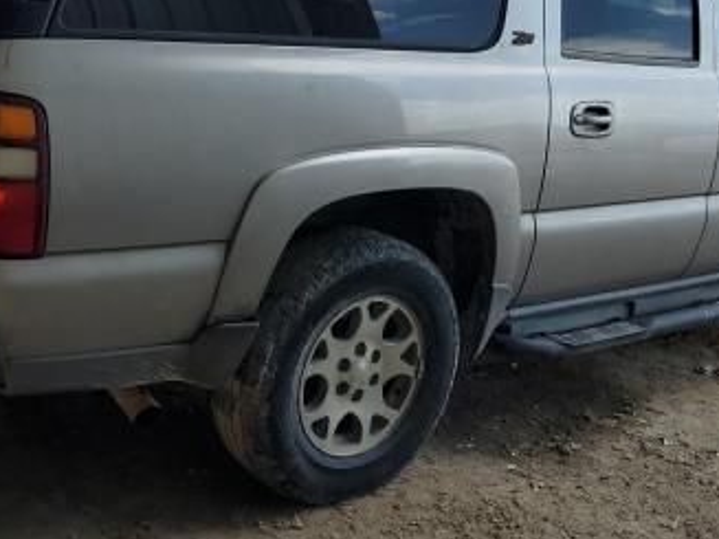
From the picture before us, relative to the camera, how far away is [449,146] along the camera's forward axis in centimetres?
328

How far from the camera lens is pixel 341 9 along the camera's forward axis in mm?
3079

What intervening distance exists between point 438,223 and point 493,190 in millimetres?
243

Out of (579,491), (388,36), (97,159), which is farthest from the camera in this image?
(579,491)

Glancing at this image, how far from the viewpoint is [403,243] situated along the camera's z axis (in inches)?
133

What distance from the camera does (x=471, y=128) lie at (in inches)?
131

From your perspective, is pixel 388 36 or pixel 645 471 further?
pixel 645 471

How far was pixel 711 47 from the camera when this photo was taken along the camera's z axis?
4.17m

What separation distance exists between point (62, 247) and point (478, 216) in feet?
4.39

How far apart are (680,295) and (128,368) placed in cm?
232

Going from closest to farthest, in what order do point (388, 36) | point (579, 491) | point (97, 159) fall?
1. point (97, 159)
2. point (388, 36)
3. point (579, 491)

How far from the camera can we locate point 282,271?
124 inches

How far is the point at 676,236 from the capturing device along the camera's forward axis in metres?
4.15

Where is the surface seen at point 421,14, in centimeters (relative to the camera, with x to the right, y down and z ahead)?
(18, -73, 326)

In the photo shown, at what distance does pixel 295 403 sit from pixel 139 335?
532 mm

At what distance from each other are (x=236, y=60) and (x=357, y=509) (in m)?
1.41

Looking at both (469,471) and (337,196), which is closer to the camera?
(337,196)

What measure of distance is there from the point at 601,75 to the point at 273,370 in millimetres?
1465

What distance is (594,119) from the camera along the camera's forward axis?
3670 mm

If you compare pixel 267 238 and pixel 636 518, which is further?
pixel 636 518

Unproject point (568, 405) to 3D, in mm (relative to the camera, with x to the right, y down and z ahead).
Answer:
(785, 508, 4420)

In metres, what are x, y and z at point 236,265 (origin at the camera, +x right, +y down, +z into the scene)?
(-0.31, -0.01, 2.93)

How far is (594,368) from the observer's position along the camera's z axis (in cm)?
484
